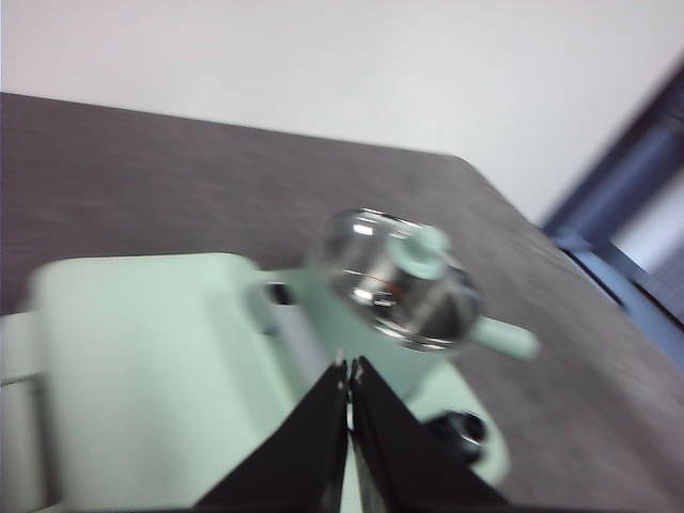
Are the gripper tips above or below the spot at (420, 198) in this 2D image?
Below

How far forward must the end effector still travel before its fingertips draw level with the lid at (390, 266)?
About 10.7 in

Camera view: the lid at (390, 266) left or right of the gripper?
Right

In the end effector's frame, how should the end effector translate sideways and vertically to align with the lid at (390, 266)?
Right 1.3 in and down 3.1 in

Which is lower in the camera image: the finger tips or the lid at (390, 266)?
The finger tips

